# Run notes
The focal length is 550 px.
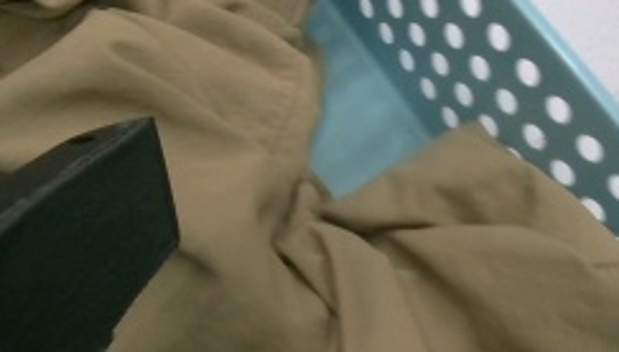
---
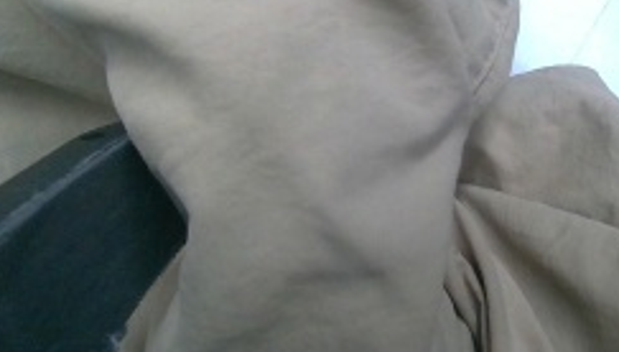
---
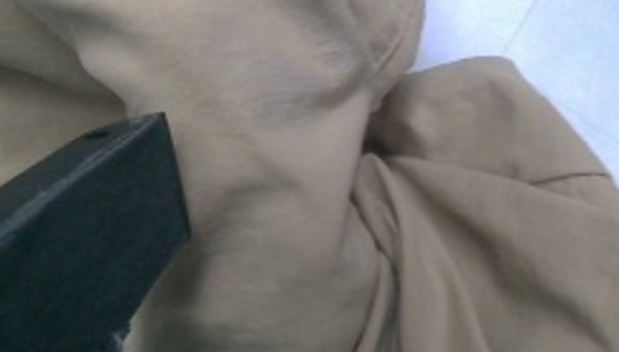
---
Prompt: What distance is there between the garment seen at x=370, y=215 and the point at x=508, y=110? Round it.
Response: 0.06 m

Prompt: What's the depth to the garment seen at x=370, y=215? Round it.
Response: 0.13 m

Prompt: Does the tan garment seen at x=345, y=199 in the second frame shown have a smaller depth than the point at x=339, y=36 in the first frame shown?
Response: yes

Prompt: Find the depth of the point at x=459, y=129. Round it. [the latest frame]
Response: 0.17 m

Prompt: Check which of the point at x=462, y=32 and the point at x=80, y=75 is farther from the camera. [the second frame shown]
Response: the point at x=80, y=75

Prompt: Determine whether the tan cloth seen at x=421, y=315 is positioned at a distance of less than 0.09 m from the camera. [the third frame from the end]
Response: no

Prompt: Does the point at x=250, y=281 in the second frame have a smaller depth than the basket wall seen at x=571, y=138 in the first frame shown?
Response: yes

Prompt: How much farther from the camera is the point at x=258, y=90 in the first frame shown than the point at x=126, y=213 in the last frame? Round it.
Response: 0.08 m

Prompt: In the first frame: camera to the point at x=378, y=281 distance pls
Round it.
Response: 0.14 m

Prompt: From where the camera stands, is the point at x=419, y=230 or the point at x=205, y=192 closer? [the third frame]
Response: the point at x=205, y=192

